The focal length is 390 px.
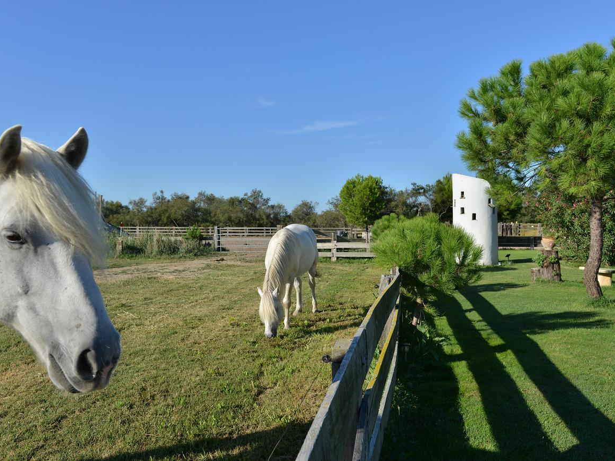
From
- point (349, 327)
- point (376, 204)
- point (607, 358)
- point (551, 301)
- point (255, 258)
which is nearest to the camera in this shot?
point (607, 358)

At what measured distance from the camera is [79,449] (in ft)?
9.61

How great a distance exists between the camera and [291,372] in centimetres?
439

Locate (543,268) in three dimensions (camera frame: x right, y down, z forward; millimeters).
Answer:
(6929, 1112, 11293)

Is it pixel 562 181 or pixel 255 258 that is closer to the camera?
pixel 562 181

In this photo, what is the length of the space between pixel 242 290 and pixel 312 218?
50079mm

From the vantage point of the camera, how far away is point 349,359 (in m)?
1.55

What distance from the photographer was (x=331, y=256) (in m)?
18.1

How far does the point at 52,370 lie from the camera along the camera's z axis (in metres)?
1.22

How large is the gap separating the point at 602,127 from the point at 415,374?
16.6 ft

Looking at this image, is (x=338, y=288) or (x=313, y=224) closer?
(x=338, y=288)

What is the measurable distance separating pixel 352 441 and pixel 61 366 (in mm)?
1134

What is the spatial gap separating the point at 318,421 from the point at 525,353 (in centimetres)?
513

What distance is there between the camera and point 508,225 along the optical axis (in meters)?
29.3

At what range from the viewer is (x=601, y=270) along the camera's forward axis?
34.7ft

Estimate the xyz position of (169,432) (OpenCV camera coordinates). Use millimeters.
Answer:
(-1103, 1623, 3135)

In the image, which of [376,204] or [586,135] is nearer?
[586,135]

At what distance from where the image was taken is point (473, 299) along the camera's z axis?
915 centimetres

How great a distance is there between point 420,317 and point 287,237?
2.56m

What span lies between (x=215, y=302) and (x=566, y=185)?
708 centimetres

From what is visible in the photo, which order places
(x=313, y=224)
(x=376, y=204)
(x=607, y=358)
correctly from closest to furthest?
(x=607, y=358) → (x=376, y=204) → (x=313, y=224)

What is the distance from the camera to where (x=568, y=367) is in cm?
461

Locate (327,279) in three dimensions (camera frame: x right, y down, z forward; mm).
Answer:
(621, 1524, 12061)
